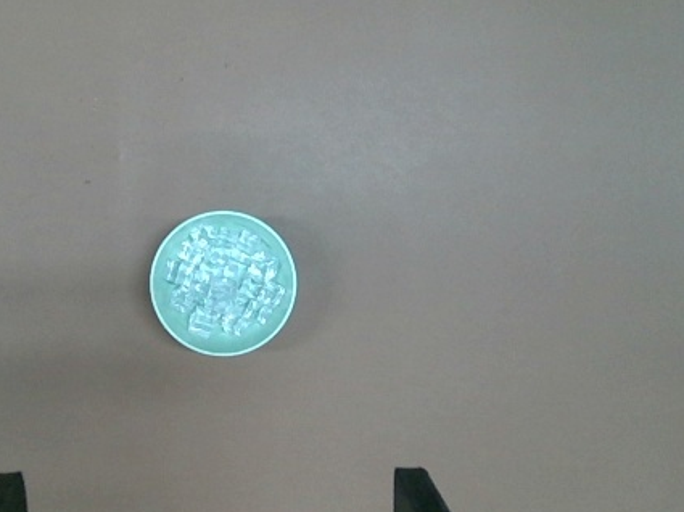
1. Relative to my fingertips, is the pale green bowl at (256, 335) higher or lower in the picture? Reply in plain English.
In the picture, the pale green bowl at (256, 335) appears higher than the fingertips.
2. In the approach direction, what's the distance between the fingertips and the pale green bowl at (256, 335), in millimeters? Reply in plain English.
Along the tool axis, the pale green bowl at (256, 335) sits beyond the tool tip by 424 mm.
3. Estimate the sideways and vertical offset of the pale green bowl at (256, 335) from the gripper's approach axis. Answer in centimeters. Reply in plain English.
The sideways and vertical offset from the gripper's axis to the pale green bowl at (256, 335) is 2 cm to the right and 7 cm down.
